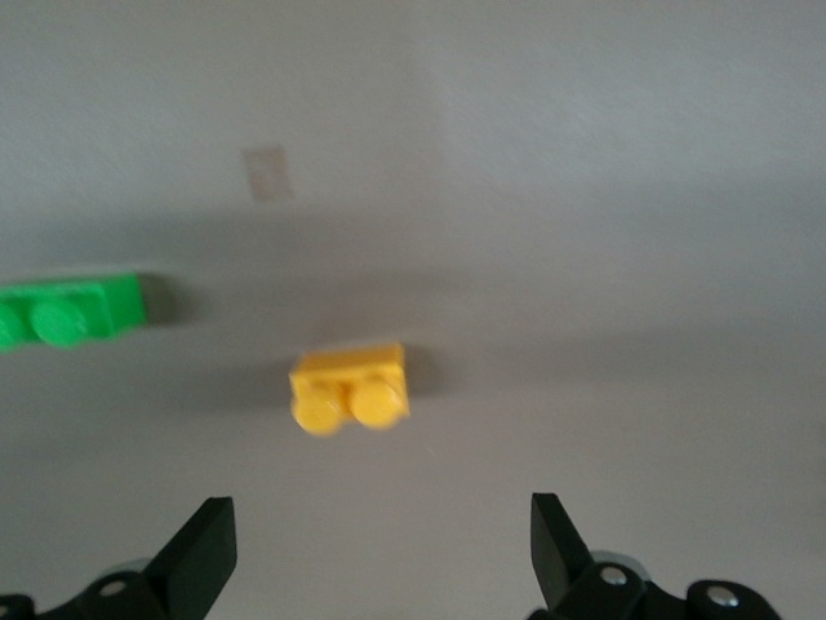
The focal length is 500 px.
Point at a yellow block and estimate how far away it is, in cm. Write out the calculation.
Location: (356, 384)
Endpoints: (294, 396), (406, 385)
Size in pixels = √((406 − 294)² + (396 − 385)²) = 113 px
True size ≈ 6.3 cm
Depth = focal length × true size / size in pixels = 500 × 6.3 / 113 = 27.9 cm
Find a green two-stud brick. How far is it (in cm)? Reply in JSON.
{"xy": [67, 313], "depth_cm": 25.0}
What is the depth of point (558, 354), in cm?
32.1
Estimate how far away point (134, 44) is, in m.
0.264
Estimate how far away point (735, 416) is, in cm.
33.8
